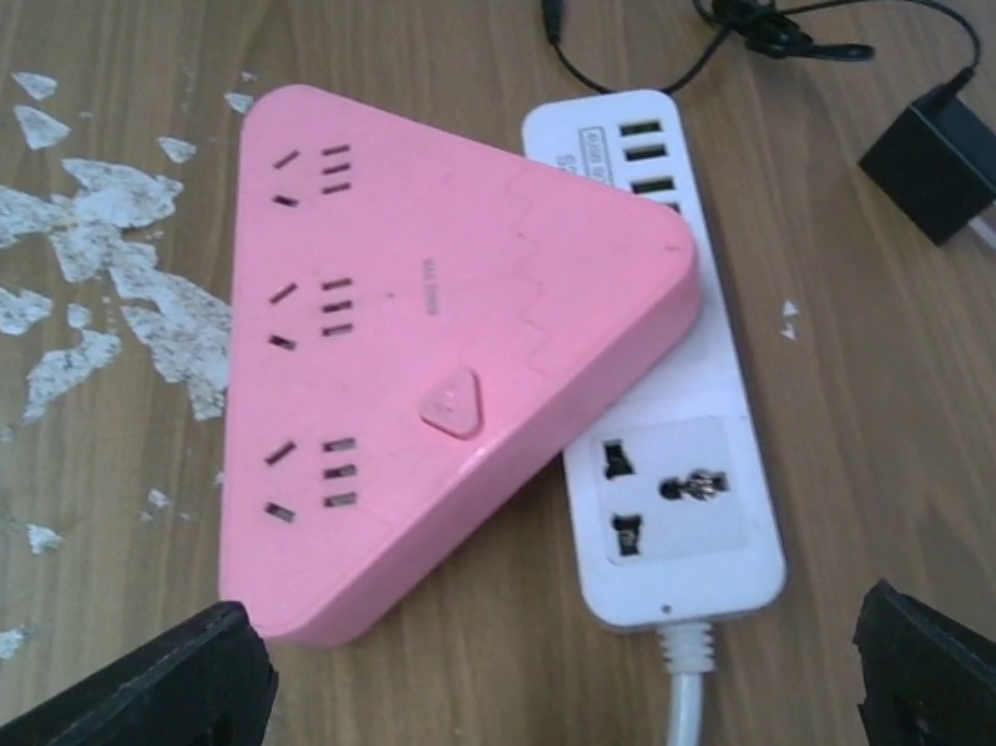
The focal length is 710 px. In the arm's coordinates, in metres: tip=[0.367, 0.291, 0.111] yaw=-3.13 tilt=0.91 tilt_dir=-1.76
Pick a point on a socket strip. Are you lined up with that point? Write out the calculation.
Socket strip: pixel (676, 533)
Where the gripper would land if lowered vertically: (470, 677)
Gap right in the image ≈ 0.043 m
Gap up in the image ≈ 0.031 m
Image right, in the arm's axes = (cos(yaw), sin(yaw)) = (cos(-3.13), sin(-3.13)) = (-1.000, -0.012)
Image up, in the arm's axes = (-sin(yaw), cos(yaw)) = (0.012, -1.000)
Move = gap right × image right + gap up × image up = 0.043 × (-1.000, -0.012) + 0.031 × (0.012, -1.000) = (-0.043, -0.032) m
New position = tip + move = (0.367, 0.291) + (-0.043, -0.032) = (0.324, 0.259) m
Distance to move = √((-0.043)² + (-0.032)²) = 0.054 m
Lined up (within 0.02 m)? 0.054 ≥ 0.02, so no
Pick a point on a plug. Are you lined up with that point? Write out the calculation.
Plug: pixel (938, 162)
Where the gripper would land if lowered vertically: (470, 677)
Gap right in the image ≈ 0.164 m
Gap up in the image ≈ 0.180 m
Image right, in the arm's axes = (cos(yaw), sin(yaw)) = (cos(-3.13), sin(-3.13)) = (-1.000, -0.012)
Image up, in the arm's axes = (-sin(yaw), cos(yaw)) = (0.012, -1.000)
Move = gap right × image right + gap up × image up = 0.164 × (-1.000, -0.012) + 0.180 × (0.012, -1.000) = (-0.162, -0.182) m
New position = tip + move = (0.367, 0.291) + (-0.162, -0.182) = (0.205, 0.109) m
Distance to move = √((-0.162)² + (-0.182)²) = 0.244 m
Lined up (within 0.02 m)? 0.244 ≥ 0.02, so no
